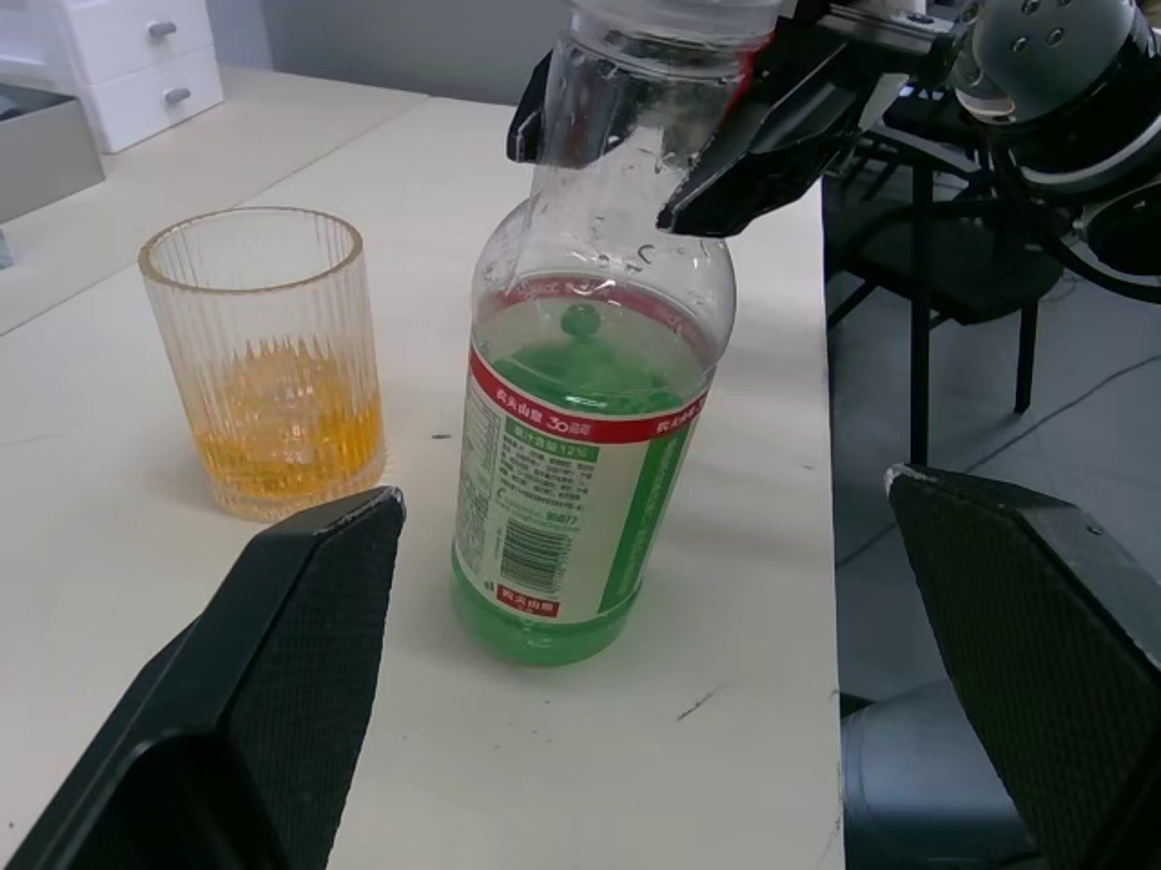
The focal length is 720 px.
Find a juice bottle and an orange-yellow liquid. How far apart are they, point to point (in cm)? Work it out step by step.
Juice bottle: at (603, 316), depth ≈ 16.0 cm
Orange-yellow liquid: at (292, 461), depth ≈ 24.6 cm
Offset in the image plane ≈ 11.0 cm
Depth offset = 24.6 - 16.0 = 8.6 cm
Straight-line distance = sqrt(offset in the image plane^2 + depth offset^2) = sqrt(11.0^2 + 8.6^2) = 14.0 cm
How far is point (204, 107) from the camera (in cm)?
61.5
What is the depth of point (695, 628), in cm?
23.7
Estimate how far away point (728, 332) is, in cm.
17.2
